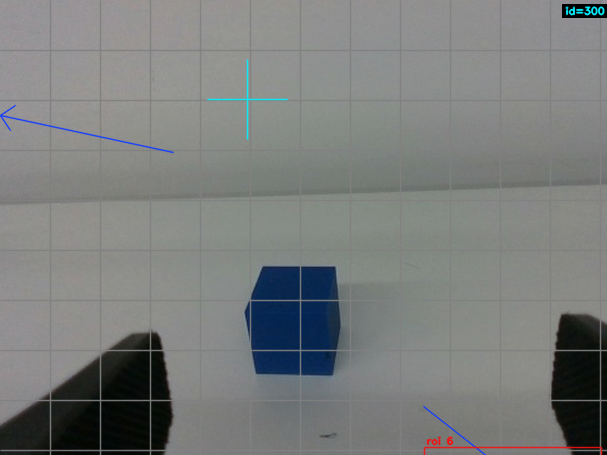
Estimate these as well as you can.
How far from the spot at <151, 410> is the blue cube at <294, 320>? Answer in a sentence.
From the blue cube at <294, 320> to the spot at <151, 410> it is 23.0 cm.
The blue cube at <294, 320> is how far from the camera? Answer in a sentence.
The blue cube at <294, 320> lies at roughly 34.1 cm from the camera.
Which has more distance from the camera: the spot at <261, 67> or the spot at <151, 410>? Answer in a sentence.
As for the spot at <151, 410> and the spot at <261, 67>, the farther away is the spot at <261, 67>.
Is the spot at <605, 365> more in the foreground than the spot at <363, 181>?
yes
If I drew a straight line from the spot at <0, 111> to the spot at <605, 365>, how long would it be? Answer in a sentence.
The distance of the spot at <0, 111> from the spot at <605, 365> is about 68.5 cm.
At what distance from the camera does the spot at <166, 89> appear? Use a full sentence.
The camera's distance to the spot at <166, 89> comes out to 62.0 cm.
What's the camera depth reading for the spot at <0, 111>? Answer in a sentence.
As far as I can tell, the spot at <0, 111> is 64.5 cm from the camera.
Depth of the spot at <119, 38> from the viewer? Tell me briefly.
The scene depth at the spot at <119, 38> is 59.5 cm.
